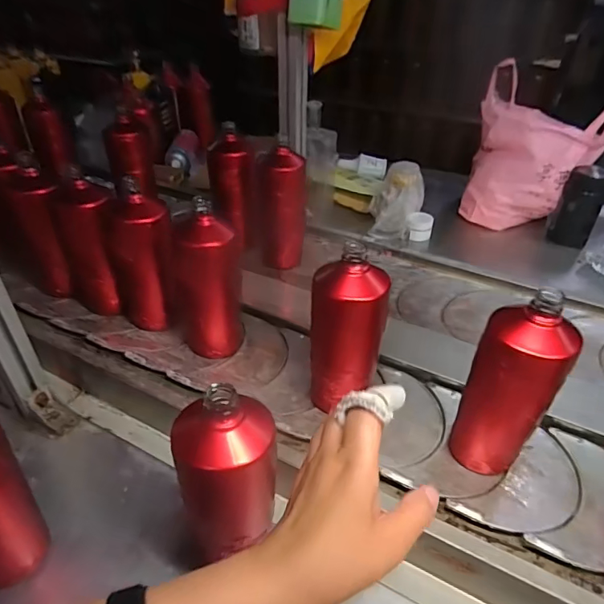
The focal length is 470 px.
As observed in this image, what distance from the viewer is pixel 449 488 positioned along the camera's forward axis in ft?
1.622

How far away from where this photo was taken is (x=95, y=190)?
686mm

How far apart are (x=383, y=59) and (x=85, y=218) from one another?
148.4cm

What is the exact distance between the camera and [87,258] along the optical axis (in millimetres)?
734

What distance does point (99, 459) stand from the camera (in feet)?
1.796

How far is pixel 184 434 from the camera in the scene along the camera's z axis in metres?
0.365

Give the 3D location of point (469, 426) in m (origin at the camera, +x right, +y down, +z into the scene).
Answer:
(0.184, 0.140, 0.513)

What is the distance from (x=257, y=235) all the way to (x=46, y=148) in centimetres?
54.6

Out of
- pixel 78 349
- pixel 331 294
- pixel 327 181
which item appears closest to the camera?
pixel 331 294

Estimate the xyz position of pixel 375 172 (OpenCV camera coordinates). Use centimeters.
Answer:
(18.2, -31.4, 125.7)

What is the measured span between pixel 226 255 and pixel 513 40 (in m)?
1.517

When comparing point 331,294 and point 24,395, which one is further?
point 24,395

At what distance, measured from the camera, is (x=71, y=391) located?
2.264ft

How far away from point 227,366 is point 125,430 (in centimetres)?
16.5

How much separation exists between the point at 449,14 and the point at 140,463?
5.768ft

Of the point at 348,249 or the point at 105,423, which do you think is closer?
the point at 348,249

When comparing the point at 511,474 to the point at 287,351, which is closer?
the point at 511,474

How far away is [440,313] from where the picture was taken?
30.55 inches

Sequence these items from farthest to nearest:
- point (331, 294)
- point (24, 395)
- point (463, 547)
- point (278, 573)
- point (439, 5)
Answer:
point (439, 5), point (24, 395), point (331, 294), point (463, 547), point (278, 573)

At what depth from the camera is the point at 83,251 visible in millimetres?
730

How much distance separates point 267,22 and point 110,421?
29.09 inches

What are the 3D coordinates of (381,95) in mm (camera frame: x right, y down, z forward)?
(290, -748, 1903)

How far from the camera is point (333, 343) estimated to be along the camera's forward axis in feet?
1.759
